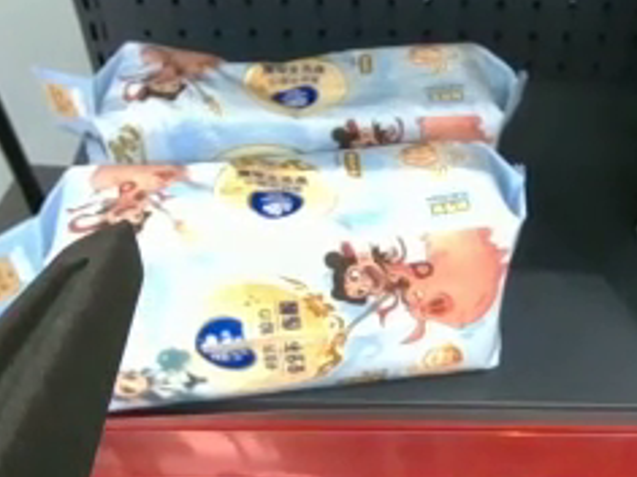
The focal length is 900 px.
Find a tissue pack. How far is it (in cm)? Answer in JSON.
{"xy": [329, 258], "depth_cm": 40.0}
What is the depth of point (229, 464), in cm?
46.1
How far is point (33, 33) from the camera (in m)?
1.509
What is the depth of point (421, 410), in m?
0.458
